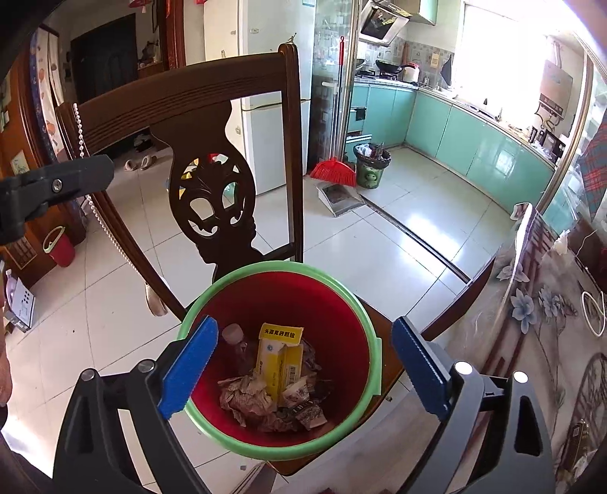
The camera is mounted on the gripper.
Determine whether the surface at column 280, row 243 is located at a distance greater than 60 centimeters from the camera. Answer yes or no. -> yes
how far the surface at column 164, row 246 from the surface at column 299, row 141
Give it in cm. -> 117.2 centimeters
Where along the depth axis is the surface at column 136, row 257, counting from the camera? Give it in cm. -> 30.5 centimeters
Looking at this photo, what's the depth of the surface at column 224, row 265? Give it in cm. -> 47.5 centimeters
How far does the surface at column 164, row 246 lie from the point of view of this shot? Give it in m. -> 1.229 meters
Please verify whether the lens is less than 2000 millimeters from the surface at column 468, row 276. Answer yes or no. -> yes
